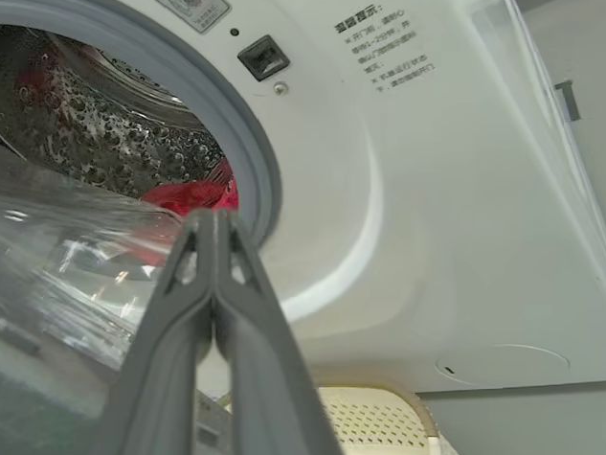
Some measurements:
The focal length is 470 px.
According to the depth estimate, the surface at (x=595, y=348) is 435 millimeters from the camera.
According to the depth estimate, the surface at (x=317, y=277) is 414 millimeters from the camera.
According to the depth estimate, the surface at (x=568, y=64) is 779 millimeters from the camera.
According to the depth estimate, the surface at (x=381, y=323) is 451 millimeters from the camera.
